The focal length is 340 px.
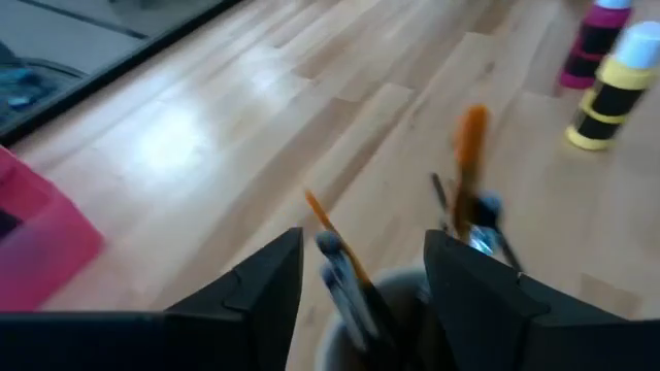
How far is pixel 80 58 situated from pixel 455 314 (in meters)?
3.28

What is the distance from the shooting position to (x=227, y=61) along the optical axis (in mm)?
470

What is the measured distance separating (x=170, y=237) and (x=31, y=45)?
11.903 feet

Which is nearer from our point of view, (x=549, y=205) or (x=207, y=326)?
(x=207, y=326)

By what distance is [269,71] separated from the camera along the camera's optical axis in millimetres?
439

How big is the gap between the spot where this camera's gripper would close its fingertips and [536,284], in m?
0.05

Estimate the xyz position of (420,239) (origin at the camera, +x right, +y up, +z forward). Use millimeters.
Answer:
(68, -40, 258)

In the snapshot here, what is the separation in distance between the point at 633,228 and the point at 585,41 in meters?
0.18

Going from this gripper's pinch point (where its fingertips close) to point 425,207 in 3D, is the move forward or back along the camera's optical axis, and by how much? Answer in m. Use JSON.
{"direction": "forward", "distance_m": 0.165}

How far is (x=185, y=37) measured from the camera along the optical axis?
1.759 ft

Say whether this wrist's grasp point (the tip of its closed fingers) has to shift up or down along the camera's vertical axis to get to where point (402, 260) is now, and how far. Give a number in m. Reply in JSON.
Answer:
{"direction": "down", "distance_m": 0.034}

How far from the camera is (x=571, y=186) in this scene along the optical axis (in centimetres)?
27.0

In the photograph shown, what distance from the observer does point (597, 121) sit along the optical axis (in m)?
0.27

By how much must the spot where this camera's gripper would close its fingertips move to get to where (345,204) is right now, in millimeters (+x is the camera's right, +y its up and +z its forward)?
(2, 5, 178)

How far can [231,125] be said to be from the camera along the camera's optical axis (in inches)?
14.83

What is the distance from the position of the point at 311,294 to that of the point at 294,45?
14.40 inches

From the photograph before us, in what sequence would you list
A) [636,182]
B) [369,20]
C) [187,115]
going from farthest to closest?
[369,20] > [187,115] > [636,182]

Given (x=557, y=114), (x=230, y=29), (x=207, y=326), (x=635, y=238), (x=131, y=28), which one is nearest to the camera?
(x=207, y=326)

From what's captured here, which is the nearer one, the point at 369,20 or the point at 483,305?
the point at 483,305

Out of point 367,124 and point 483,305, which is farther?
point 367,124

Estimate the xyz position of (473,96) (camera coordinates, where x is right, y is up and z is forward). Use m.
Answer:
(0.152, 0.098, 0.356)

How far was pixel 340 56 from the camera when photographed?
440 millimetres

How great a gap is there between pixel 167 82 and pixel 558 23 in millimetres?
521

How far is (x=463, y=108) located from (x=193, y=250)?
0.964 feet

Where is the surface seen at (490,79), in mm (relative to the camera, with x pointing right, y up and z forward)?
(176, 121, 370)

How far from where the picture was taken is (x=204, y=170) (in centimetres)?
33.6

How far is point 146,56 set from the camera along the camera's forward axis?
1.652ft
